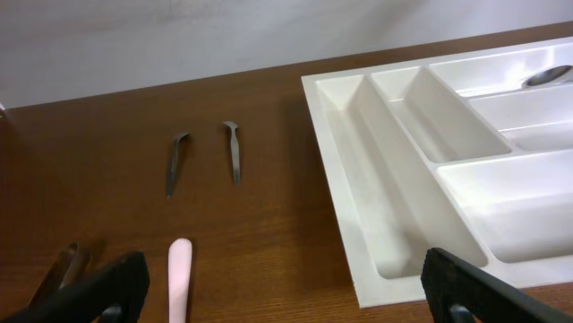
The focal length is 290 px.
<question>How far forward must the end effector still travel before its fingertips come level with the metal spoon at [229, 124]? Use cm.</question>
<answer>Approx. 34.5 centimeters</answer>
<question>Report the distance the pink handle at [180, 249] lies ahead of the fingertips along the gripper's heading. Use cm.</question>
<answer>Approx. 13.8 centimeters</answer>
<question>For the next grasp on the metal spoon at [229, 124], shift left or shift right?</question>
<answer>Left</answer>
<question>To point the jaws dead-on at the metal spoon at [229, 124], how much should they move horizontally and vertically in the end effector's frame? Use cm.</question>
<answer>8.7 centimeters left, 6.9 centimeters down</answer>
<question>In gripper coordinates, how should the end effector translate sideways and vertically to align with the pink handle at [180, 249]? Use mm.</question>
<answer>101 millimeters left, 122 millimeters down</answer>
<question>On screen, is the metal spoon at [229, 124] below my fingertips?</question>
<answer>No</answer>
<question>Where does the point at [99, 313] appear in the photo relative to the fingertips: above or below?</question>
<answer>Below</answer>
